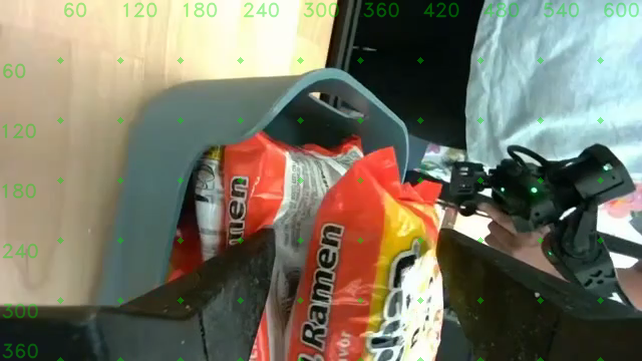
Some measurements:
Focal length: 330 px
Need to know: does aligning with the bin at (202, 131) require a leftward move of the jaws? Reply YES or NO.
YES
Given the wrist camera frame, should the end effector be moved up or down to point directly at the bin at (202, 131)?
The answer is up.
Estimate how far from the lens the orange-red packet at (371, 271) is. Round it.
The depth is 10 centimetres.
